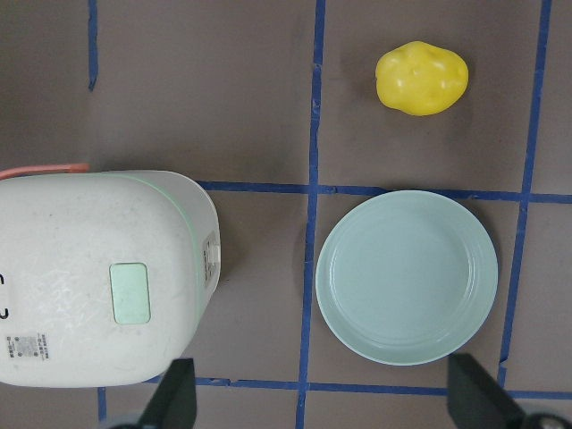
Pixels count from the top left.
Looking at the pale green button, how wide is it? 1.0 in
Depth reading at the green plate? 18.7 in
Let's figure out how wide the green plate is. 8.0 in
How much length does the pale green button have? 1.8 in
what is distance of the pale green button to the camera 11.6 in
